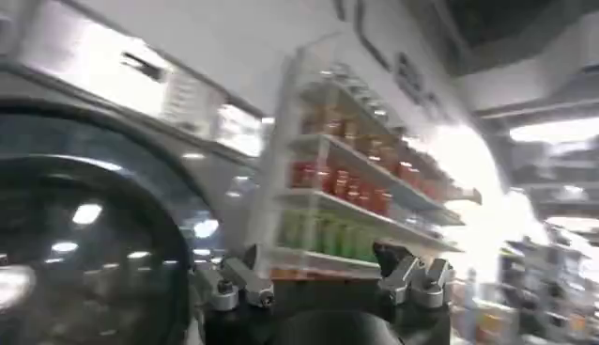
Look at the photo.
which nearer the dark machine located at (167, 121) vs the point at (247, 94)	the dark machine located at (167, 121)
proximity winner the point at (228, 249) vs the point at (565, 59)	the point at (228, 249)
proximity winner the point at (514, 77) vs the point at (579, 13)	the point at (579, 13)
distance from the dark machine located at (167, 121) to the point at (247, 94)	1.31 m
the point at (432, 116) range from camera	3.93 m
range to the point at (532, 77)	4.13 m
